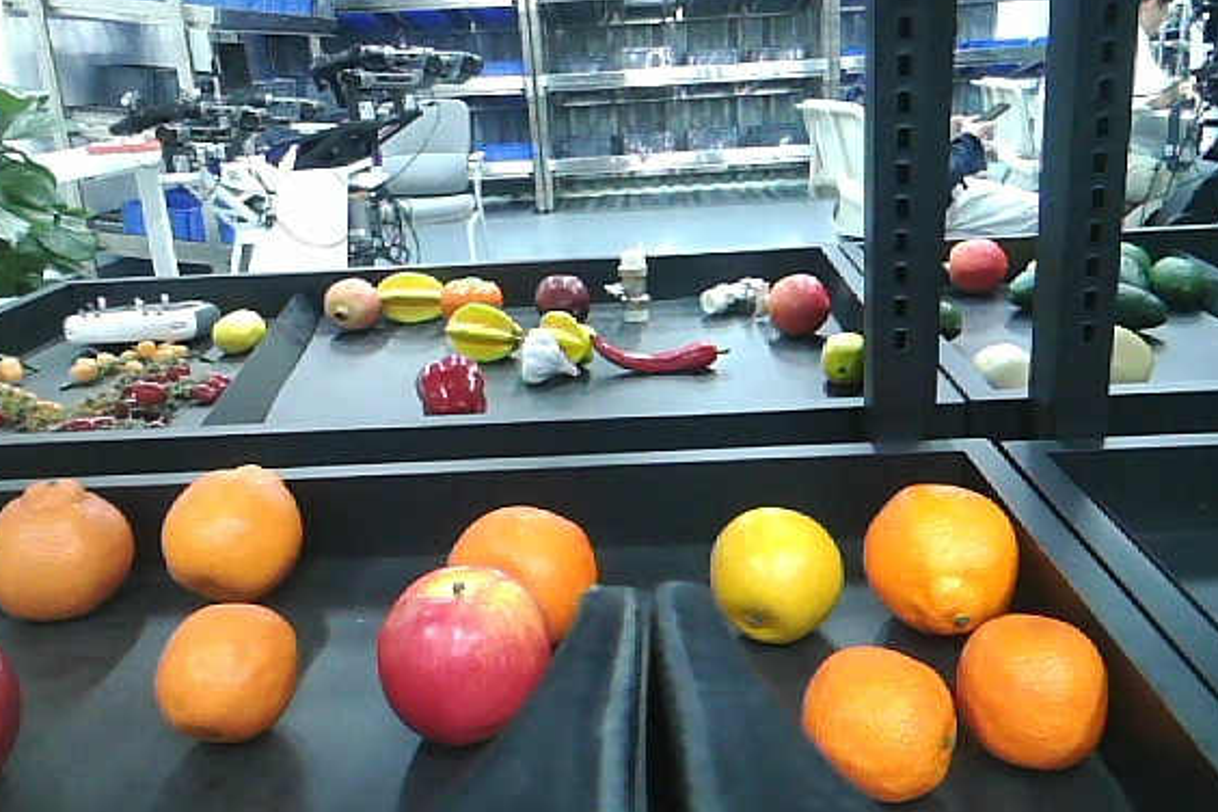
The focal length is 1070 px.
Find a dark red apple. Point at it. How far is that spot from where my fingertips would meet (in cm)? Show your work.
Where the fingertips would meet: pixel (636, 668), depth ≈ 12.0 cm
Dark red apple: pixel (461, 638), depth ≈ 57.6 cm
Forward = object depth - fingertip depth = 57.6 - 12.0 = 45.6 cm
Right of the fingertips ≈ -9.3 cm
Down from the fingertips ≈ 9.7 cm
Straight-line distance = √(forward² + right² + down²) = √(45.6² + (-9.3)² + 9.7²) = 47.5 cm
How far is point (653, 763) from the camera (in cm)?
10.7
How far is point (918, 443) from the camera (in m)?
0.830
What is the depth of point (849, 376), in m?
1.180
